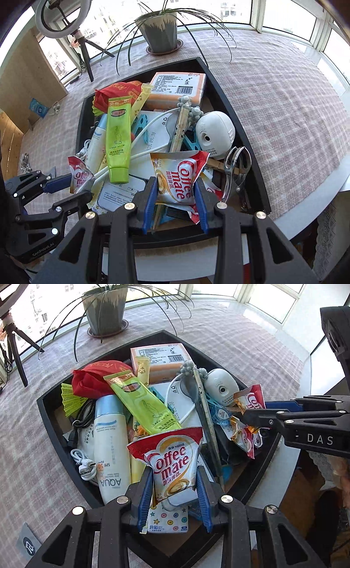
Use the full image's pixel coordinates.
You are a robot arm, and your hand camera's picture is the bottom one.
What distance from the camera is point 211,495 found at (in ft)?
0.261

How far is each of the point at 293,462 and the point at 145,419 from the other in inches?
13.11

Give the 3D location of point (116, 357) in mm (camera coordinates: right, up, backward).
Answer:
(-119, 141, -273)

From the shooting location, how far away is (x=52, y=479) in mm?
178

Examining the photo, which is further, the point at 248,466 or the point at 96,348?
the point at 96,348

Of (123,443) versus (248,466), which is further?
(248,466)

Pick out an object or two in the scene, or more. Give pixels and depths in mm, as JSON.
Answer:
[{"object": "Coffee mate sachet", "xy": [171, 461], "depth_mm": 110}, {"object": "sunscreen bottle", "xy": [109, 441], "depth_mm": 167}, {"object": "black tray", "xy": [51, 421], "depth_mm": 183}]

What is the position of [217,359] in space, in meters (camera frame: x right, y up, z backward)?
(0.112, 0.177, -0.367)

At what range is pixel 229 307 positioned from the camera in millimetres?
682

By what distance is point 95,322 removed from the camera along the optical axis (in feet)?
1.002

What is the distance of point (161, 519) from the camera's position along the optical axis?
16.2cm

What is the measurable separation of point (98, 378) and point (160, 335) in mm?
208

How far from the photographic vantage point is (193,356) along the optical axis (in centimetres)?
30.6

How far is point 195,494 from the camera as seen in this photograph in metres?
0.162

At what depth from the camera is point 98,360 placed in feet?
0.806

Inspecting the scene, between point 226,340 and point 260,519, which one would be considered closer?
point 260,519

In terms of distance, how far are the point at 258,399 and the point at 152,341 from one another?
0.262 meters

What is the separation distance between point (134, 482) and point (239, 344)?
51.6cm
